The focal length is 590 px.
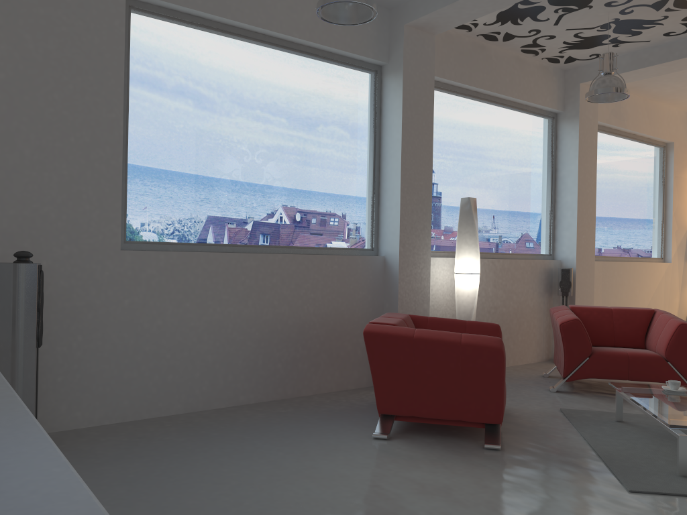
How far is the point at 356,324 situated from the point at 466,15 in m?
2.87

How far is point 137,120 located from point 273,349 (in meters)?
2.05

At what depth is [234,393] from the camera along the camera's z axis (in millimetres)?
4655

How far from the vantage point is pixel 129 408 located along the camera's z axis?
4180 millimetres

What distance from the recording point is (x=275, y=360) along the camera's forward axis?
487 centimetres

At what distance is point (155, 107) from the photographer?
439 centimetres

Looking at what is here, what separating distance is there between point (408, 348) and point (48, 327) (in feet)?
7.71

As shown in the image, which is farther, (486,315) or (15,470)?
(486,315)

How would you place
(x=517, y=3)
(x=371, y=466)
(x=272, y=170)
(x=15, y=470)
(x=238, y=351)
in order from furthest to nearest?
(x=517, y=3) → (x=272, y=170) → (x=238, y=351) → (x=371, y=466) → (x=15, y=470)

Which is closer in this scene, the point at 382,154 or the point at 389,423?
the point at 389,423

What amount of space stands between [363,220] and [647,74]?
379 cm

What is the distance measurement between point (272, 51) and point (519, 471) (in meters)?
3.69

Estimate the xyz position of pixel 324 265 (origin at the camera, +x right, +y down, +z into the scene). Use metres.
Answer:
(-0.17, 0.07, 5.14)

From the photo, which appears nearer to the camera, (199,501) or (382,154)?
(199,501)

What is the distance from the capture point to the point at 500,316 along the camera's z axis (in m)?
6.55

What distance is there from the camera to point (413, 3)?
5.29 m

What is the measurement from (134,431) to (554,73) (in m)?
6.02

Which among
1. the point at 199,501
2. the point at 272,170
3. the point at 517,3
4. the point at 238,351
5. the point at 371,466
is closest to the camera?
the point at 199,501

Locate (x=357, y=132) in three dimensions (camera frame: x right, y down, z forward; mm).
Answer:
(134, -1158, 5507)

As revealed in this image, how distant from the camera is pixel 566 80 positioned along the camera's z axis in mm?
7192

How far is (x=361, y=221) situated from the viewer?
5549 millimetres

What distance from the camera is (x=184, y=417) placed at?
4.31 metres

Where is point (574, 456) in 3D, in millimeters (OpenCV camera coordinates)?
(1404, 1212, 3614)
